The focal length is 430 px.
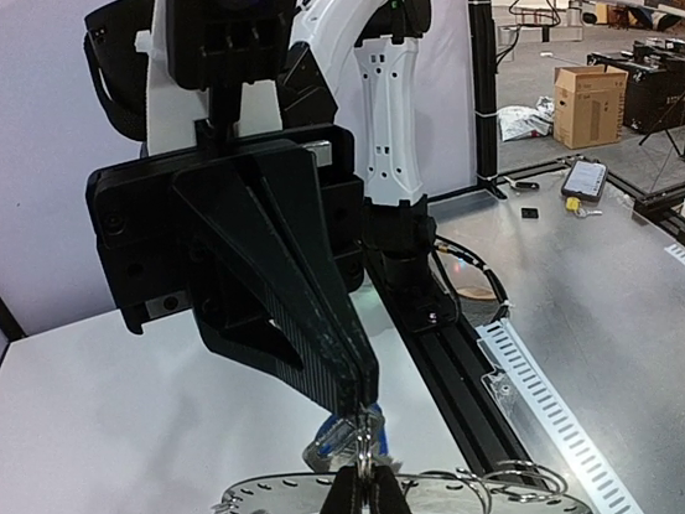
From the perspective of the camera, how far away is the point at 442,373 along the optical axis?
0.47 metres

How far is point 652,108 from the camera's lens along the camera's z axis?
2429 millimetres

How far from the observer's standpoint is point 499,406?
0.42 m

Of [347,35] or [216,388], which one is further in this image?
[216,388]

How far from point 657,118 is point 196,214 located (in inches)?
138.76

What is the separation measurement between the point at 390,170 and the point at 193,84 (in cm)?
38.0

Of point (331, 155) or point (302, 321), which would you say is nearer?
point (302, 321)

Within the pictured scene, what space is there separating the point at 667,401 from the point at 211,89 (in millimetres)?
512

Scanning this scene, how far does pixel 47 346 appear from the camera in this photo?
64.2 cm

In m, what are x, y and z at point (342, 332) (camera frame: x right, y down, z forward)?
(0.000, 0.017, 0.094)

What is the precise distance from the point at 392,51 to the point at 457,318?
0.34m

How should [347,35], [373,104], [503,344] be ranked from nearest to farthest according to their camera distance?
[347,35]
[373,104]
[503,344]

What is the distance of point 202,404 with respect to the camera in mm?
495

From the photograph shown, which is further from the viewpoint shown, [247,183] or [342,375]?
[247,183]

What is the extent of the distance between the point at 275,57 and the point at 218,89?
2.3cm

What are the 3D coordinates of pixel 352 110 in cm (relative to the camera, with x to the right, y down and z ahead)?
(1.6, -23.8, 66.7)

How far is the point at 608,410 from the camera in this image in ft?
1.23

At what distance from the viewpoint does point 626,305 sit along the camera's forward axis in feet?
1.59

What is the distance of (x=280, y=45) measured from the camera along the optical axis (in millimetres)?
115

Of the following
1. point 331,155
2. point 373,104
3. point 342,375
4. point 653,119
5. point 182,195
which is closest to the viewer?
point 342,375

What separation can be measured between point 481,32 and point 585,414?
59.7 cm

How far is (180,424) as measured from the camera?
1.549 feet

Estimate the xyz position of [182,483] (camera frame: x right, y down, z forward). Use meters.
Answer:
(-0.177, 0.250, 0.402)
